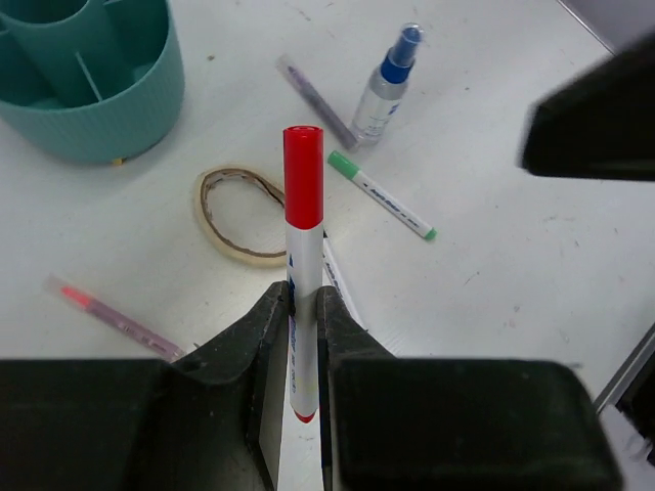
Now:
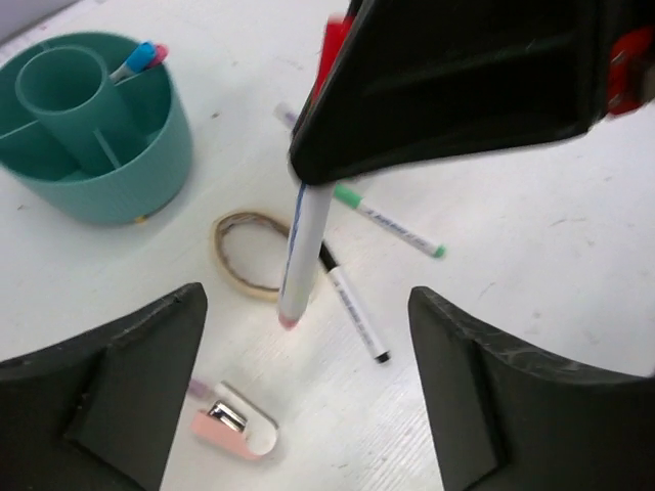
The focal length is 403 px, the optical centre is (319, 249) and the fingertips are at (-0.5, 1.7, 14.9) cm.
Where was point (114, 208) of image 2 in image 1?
[90, 145]
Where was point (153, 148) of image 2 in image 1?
[140, 85]
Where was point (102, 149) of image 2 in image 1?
[84, 77]
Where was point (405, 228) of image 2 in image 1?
[400, 206]
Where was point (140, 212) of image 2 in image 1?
[119, 154]
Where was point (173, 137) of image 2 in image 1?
[164, 76]
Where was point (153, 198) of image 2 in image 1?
[134, 141]
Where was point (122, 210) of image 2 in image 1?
[99, 149]
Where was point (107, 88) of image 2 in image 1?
[95, 6]
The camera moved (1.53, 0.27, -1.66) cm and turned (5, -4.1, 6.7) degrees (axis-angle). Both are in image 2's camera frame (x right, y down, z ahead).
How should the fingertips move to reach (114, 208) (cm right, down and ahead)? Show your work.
Match in image 1: (90, 145)
Lens distortion: small
Corrected for the turn = (90, 145) rotated by (-5, 4.1, -6.7) degrees = (122, 209)
Parallax in x = 122 - 114 = 8 px, too small to triangulate
Estimated depth ≈ 33.2 cm
Right of the camera ≈ -17.1 cm
Down from the camera ≈ -3.4 cm
From the fingertips = (right, down, depth) - fingertips = (-17.1, -3.4, 33.2) - (-0.5, 1.7, 14.9) = (-16.6, -5.1, 18.3) cm
If I closed now, would that point be between the fingertips? no
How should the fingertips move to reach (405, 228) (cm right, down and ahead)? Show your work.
Match in image 1: (400, 206)
Lens distortion: small
Corrected for the turn = (400, 206) rotated by (-5, 4.1, -6.7) degrees = (426, 230)
Parallax in x = 426 - 405 = 21 px
Pixels from centre = 426 - 319 = 107 px
Depth = (focal length × move right - pixels from centre × move ahead) / parallax = (403 × 1.53 - 107 × (-1.66)) / 21 = (616.59 - (-177.62)) / 21 = 794.21 / 21 = 37.8 cm
Right of the camera = (x - centre x) × depth / focal length = (405 - 319) × 37.8 / 403 = 8.1 cm
Down from the camera = (y - centre y) × depth / focal length = (228 - 249) × 37.8 / 403 = -2.0 cm
From the fingertips = (right, down, depth) - fingertips = (8.1, -2.0, 37.8) - (-0.5, 1.7, 14.9) = (8.6, -3.7, 22.9) cm
If I closed now, would that point be between the fingertips? no
